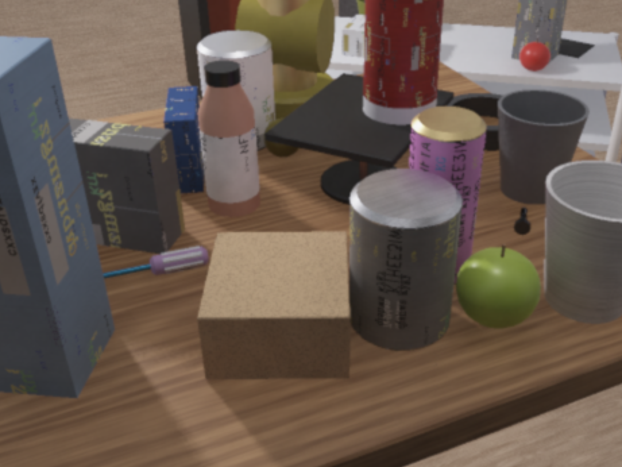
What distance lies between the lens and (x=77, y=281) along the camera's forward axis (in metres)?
0.48

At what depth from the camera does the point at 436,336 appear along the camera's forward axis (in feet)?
1.70

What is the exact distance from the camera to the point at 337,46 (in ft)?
5.47

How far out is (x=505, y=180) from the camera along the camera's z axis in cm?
68.6

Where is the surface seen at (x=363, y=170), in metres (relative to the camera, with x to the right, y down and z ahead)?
(0.050, -0.060, 0.706)

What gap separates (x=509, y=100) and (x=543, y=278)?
0.613 feet

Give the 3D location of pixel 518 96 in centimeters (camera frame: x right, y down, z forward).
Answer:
(19.5, -12.8, 68.8)

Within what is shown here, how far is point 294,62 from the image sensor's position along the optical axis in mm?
800

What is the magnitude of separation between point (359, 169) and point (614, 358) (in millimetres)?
298

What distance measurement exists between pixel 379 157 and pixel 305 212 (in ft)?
0.36

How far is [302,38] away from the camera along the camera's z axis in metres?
0.78

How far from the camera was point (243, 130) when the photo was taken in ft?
2.08

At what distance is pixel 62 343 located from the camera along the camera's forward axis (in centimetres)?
46.4

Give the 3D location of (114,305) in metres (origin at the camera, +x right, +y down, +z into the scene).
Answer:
(-0.151, 0.055, 0.572)

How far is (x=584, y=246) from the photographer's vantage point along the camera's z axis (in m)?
0.50
